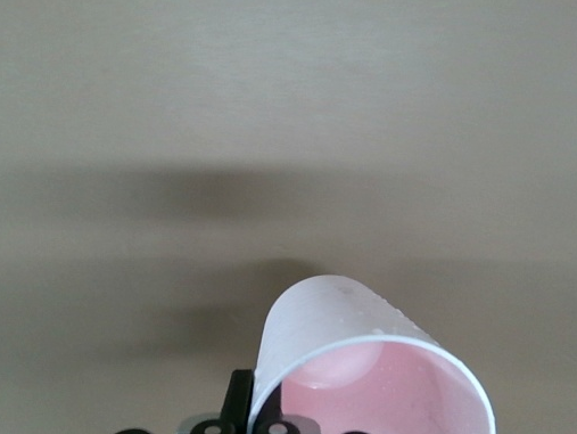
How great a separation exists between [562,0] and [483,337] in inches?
7.68

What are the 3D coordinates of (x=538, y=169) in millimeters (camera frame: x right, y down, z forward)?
(144, -27, 255)

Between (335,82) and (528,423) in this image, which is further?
(528,423)

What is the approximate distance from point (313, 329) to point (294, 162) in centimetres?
12.5

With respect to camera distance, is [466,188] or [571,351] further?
[571,351]

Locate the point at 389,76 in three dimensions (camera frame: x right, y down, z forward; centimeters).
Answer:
(5.4, -7.5, 23.8)

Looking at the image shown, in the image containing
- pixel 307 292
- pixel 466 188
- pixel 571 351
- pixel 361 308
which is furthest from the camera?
pixel 571 351

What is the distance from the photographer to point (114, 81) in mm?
228

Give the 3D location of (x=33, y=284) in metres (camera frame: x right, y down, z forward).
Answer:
(-0.145, 0.038, 0.247)

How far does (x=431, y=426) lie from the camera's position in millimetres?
155

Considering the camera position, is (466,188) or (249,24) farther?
(466,188)

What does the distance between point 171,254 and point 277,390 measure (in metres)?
0.127

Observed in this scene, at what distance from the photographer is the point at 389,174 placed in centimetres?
24.9

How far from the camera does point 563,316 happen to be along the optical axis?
0.905 feet

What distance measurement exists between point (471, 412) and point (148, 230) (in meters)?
0.182

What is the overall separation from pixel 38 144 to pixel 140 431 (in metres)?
0.179

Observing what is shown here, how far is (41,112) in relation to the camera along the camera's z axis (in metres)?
0.229

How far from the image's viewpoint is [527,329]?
27.6cm

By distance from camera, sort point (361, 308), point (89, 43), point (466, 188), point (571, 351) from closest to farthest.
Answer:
point (361, 308) → point (89, 43) → point (466, 188) → point (571, 351)

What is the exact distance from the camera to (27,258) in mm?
244

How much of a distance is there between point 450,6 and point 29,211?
250 mm

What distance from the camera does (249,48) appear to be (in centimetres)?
23.0

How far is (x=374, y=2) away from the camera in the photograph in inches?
9.03
